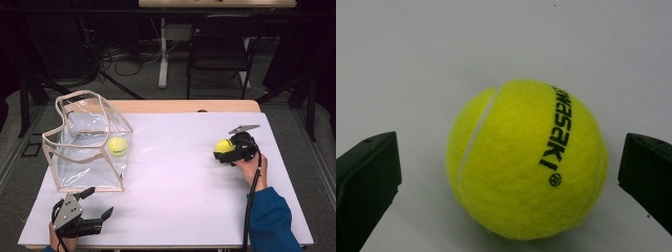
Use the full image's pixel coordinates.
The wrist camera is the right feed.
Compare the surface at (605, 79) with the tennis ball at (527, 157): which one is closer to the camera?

The tennis ball at (527, 157) is closer.

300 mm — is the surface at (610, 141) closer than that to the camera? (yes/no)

Yes

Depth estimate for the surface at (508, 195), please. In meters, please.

About 0.075 m from the camera.

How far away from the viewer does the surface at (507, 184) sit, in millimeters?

It's 75 mm away.

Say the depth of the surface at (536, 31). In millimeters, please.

Around 184 mm.

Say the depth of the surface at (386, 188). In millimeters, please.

Close to 74 mm.

